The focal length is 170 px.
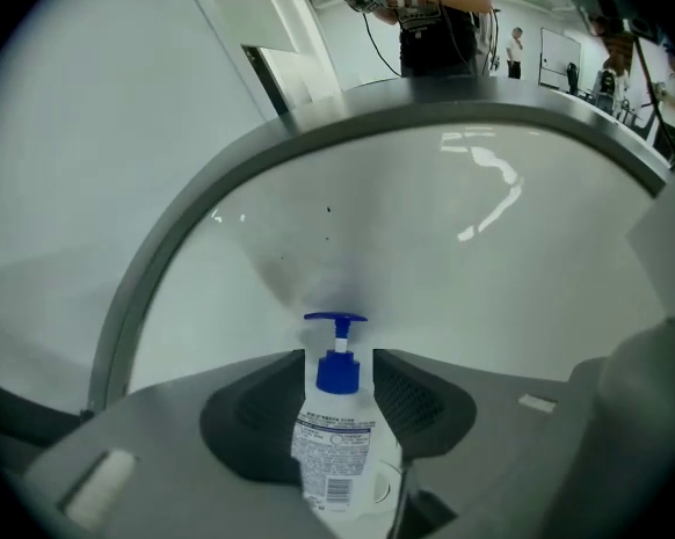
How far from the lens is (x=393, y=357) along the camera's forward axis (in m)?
0.076

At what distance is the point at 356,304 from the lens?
0.133 meters

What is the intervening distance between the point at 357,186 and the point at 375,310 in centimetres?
9.0

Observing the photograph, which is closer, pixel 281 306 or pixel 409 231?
pixel 409 231

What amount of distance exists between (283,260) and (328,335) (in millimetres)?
66

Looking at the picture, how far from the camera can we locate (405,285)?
0.125 m

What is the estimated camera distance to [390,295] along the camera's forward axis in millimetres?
128

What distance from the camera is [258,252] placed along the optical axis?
12.3cm

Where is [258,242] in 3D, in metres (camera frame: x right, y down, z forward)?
(-0.058, -0.019, 0.120)

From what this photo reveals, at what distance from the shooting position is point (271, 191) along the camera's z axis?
4.07 inches

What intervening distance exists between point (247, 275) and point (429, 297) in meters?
0.136

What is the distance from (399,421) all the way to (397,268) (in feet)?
0.308

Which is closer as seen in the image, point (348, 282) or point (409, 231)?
point (409, 231)

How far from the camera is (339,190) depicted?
4.13 inches

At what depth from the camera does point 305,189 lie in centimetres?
10.4

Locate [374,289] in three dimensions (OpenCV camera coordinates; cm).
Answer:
(2.8, 1.5, 13.1)

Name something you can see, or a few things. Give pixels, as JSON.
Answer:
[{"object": "clear pump bottle", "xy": [338, 438]}]
